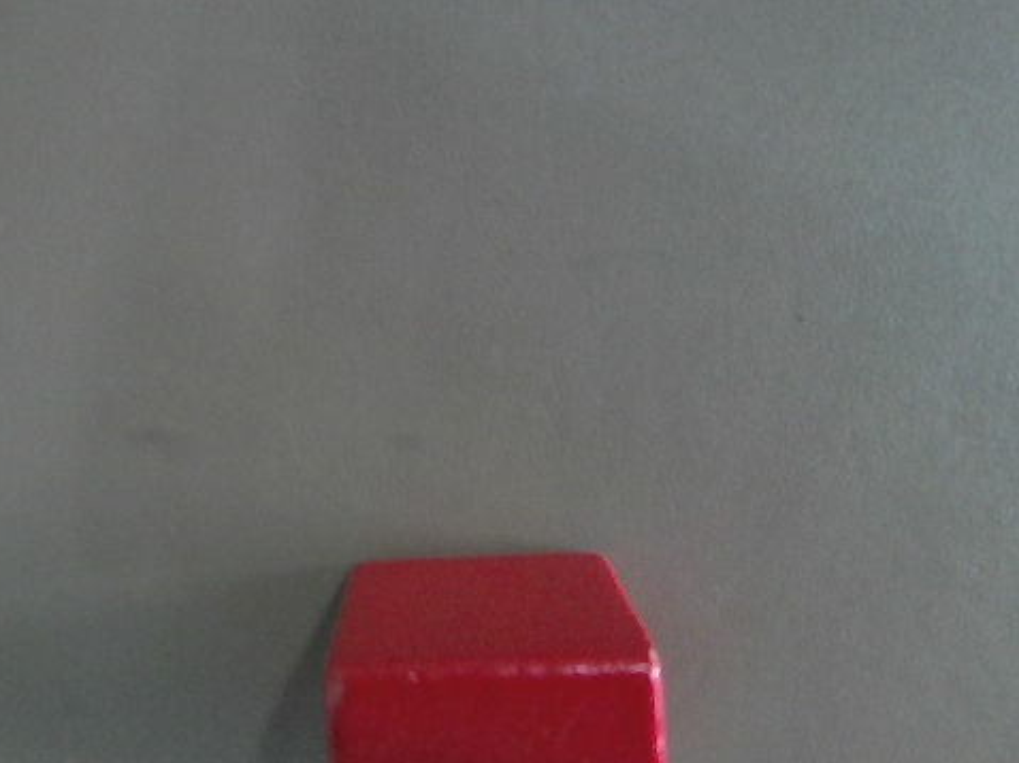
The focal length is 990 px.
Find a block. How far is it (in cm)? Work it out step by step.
Position in the image: (491, 683)
Edges: (327, 693), (659, 693)
Span in pixels = 659 - 327 = 332 px
Physical span ≈ 4.8 cm
Distance from the camera = focal length × physical span / span in pixels = 990 × 4.8 / 332 = 14.3 cm
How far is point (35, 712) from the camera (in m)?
0.20
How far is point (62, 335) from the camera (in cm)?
19.2
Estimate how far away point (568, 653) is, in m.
0.15
